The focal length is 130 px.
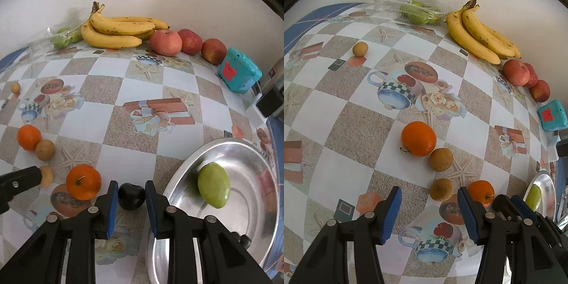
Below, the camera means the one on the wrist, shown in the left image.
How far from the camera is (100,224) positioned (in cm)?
6.4

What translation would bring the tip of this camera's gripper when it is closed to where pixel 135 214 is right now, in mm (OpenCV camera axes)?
(5, 32, 0)

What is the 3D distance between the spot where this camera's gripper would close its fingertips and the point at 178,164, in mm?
64

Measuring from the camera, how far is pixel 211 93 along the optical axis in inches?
8.59

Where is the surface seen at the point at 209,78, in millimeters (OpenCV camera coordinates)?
(147, -139, 241)

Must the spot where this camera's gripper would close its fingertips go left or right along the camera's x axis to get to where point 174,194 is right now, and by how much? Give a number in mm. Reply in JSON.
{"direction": "right", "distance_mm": 43}

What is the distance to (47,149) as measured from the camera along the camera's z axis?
12.4cm

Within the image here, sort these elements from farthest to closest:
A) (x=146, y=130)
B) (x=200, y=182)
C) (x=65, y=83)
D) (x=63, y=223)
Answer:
(x=65, y=83) → (x=146, y=130) → (x=200, y=182) → (x=63, y=223)

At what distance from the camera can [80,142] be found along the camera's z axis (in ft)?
0.499

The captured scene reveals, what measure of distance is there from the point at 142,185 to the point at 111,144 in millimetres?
59

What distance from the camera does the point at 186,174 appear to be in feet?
0.413

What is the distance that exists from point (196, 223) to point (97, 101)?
0.185 m

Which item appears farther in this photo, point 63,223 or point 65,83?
point 65,83

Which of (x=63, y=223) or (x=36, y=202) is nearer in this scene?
(x=63, y=223)

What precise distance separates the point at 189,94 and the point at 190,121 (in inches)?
2.19

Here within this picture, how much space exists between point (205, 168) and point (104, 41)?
1.004 ft

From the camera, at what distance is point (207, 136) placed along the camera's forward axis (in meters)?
0.177

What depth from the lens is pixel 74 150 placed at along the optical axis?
5.81 inches

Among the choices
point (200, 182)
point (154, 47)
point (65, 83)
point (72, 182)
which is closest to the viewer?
point (72, 182)

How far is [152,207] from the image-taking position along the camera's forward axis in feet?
0.267

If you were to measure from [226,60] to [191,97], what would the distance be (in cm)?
15.4

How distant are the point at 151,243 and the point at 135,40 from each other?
34.0cm

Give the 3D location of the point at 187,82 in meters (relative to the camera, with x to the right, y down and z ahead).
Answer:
(0.085, -0.109, 0.219)

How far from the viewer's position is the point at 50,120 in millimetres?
160

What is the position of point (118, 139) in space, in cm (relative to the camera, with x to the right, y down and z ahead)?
(-2.7, -0.3, 15.9)

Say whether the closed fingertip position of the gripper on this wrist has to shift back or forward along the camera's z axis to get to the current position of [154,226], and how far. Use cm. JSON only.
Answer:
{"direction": "back", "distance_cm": 5.8}

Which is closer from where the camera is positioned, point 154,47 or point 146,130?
point 146,130
